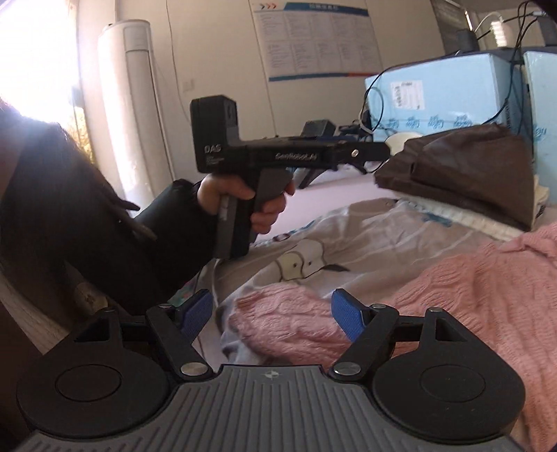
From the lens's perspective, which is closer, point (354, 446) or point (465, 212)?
point (354, 446)

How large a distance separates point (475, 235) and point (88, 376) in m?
0.349

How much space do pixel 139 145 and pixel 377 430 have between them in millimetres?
1667

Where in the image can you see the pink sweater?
[453,303]

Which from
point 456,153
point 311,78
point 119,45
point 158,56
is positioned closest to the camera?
point 456,153

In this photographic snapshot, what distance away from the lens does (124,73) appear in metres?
1.179

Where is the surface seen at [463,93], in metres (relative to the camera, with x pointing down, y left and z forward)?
(-0.267, -0.373, 0.341)

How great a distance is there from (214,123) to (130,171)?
1.451m

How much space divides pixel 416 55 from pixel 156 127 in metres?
2.649

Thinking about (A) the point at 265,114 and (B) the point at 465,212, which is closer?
(B) the point at 465,212

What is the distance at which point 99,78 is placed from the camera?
1.206 metres

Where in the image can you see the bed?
[348, 226]

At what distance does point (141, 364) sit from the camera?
54mm

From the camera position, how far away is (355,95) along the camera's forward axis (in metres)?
1.997

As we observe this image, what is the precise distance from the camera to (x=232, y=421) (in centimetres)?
4.1

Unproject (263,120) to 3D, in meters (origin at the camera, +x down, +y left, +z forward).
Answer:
(-0.868, 0.045, 1.899)

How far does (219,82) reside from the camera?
1.714 meters

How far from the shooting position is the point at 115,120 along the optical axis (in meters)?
1.275

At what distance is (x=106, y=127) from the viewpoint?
4.365 ft
